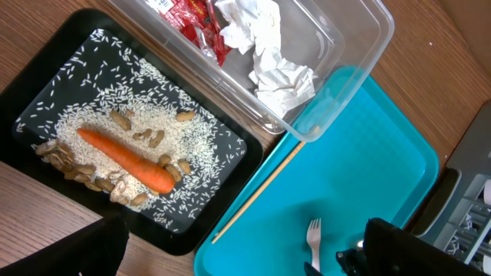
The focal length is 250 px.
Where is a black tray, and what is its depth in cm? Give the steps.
Pixel: (86, 20)
Edge pixels: (27, 65), (216, 221)
Span in pixels = sqrt((216 - 27)^2 + (221 - 65)^2) = 245 px
Physical span ≈ 28.9 cm
Depth = focal length * physical span / span in pixels = 250 * 28.9 / 245 = 29.5 cm
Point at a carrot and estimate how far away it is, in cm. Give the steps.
Pixel: (152, 175)
Edge pixels: (84, 128), (172, 189)
Span in pixels = sqrt((172 - 84)^2 + (189 - 128)^2) = 107 px
Physical span ≈ 12.7 cm
Depth = focal length * physical span / span in pixels = 250 * 12.7 / 107 = 29.7 cm
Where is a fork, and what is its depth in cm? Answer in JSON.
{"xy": [314, 227], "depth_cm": 41.3}
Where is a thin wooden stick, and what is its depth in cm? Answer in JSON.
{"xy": [273, 176], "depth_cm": 38.3}
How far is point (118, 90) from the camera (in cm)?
30.9
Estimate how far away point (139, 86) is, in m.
0.315
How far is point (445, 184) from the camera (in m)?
0.481
